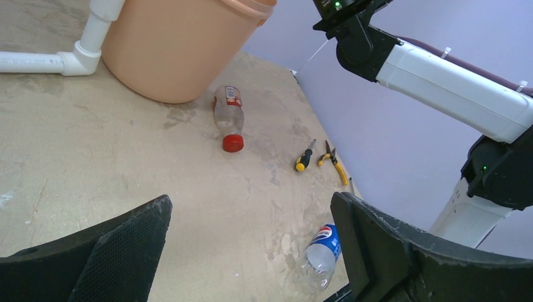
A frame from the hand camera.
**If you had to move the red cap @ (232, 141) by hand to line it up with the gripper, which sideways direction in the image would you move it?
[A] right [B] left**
A

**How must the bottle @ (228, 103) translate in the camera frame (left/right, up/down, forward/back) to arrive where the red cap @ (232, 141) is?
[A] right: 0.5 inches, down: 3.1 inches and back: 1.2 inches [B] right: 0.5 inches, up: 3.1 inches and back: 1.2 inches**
A

